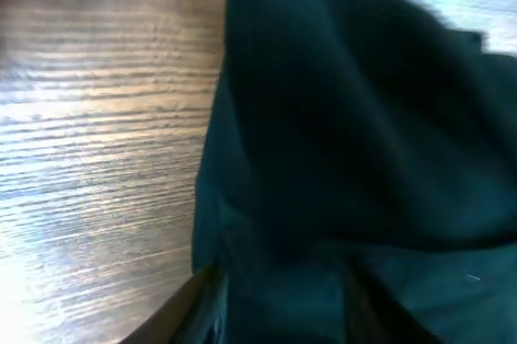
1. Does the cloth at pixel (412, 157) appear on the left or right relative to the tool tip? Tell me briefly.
Pretty sure it's right.
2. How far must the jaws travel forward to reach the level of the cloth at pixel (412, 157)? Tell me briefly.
0.085 meters along the approach axis.
